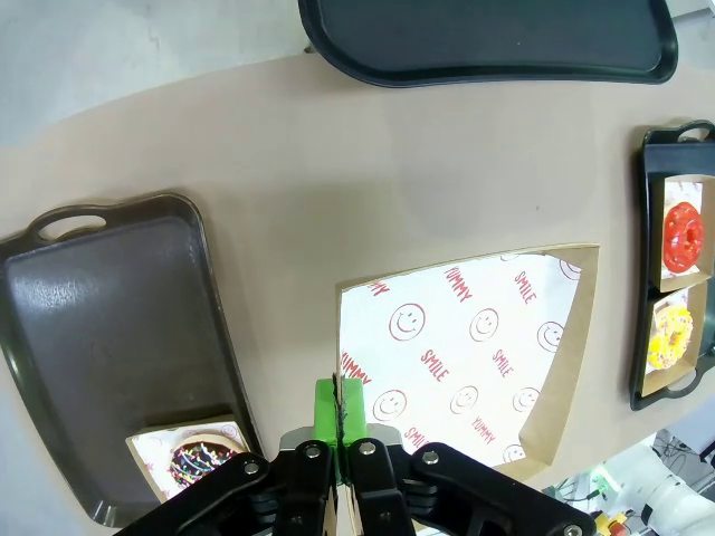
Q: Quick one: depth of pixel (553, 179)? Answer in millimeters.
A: 388mm.
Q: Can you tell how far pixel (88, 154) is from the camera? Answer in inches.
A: I'd say 12.6in.
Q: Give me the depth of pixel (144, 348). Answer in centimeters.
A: Maybe 36.8cm.
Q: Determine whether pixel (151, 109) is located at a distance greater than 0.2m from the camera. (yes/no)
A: yes
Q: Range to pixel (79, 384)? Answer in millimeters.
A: Close to 367mm.
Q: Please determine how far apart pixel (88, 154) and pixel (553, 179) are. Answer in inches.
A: About 18.7in.
